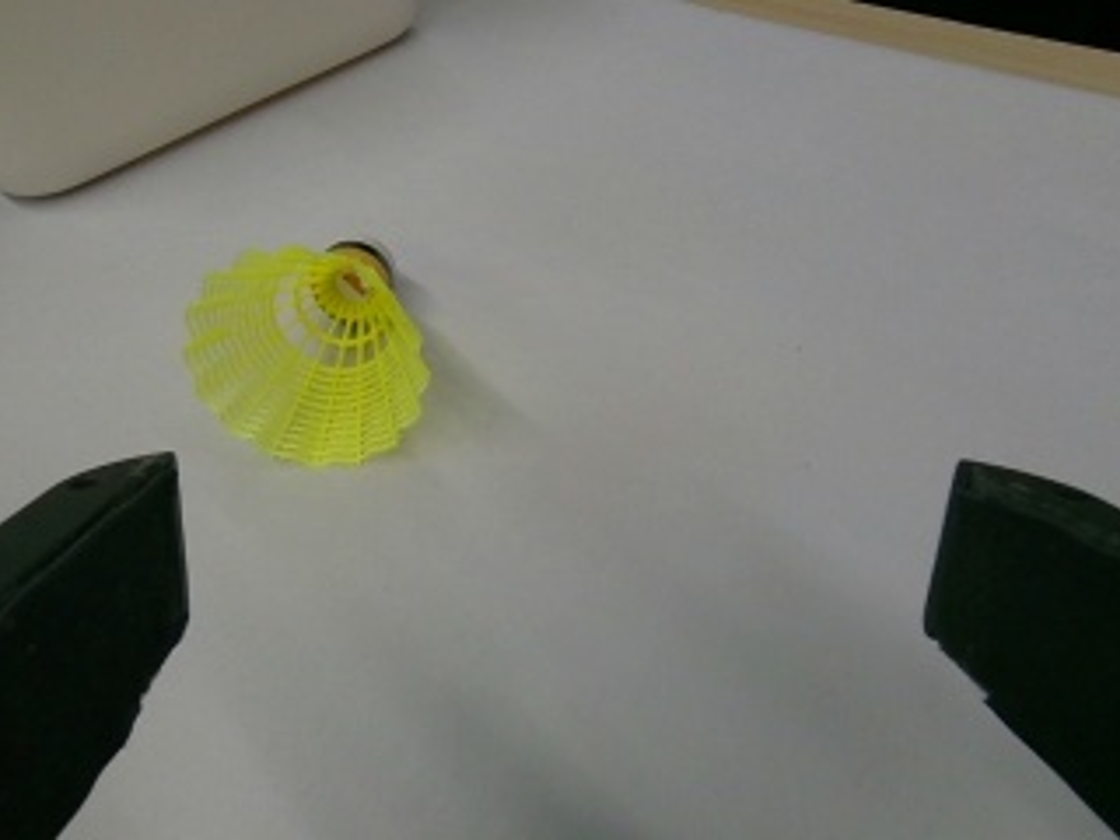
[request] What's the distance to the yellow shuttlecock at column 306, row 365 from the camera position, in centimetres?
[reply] It's roughly 23.2 cm from the lens.
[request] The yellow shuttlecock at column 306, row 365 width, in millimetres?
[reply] My estimate is 62 mm.
